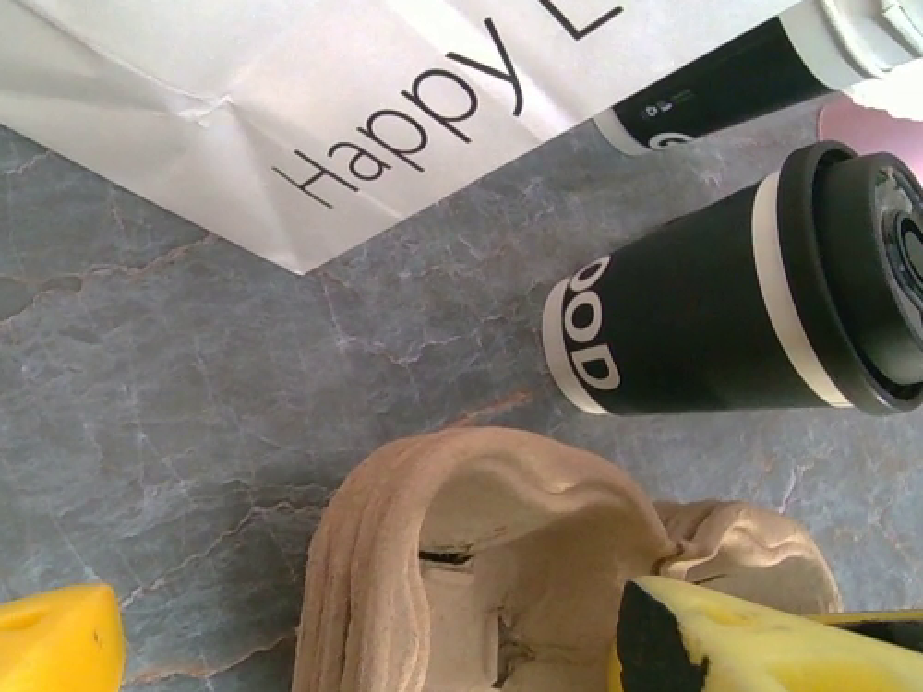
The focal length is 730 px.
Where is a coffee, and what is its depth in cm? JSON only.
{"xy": [735, 301], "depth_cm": 22.4}
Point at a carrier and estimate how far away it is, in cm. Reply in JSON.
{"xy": [495, 587], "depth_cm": 21.5}
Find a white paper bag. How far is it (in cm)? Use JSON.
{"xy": [329, 52], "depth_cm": 14.7}
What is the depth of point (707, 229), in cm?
24.0
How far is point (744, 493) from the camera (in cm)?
36.8
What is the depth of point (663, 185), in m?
0.38
